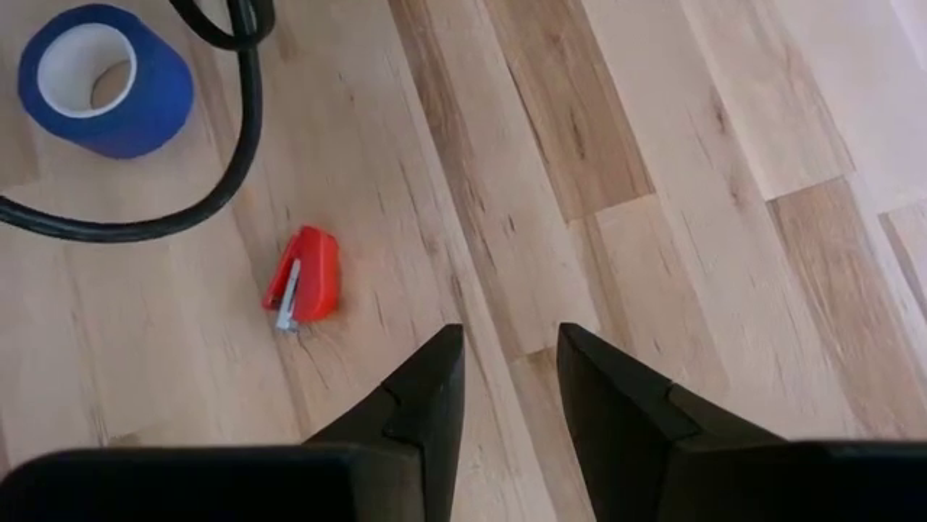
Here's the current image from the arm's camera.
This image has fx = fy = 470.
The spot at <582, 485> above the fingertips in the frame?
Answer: nope
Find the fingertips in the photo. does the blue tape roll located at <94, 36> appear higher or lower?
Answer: higher
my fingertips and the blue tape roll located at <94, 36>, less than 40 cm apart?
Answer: yep
